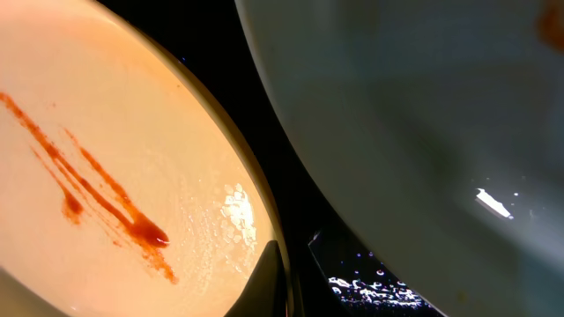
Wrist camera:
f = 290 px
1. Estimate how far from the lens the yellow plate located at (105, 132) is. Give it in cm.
10.5 centimetres.
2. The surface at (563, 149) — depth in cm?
6.1 centimetres.
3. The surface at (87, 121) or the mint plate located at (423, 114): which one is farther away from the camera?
The surface at (87, 121).
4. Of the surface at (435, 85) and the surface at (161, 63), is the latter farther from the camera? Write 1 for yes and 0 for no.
1
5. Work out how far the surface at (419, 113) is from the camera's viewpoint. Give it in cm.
6.8 centimetres.
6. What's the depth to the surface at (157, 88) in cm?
9.0 centimetres.
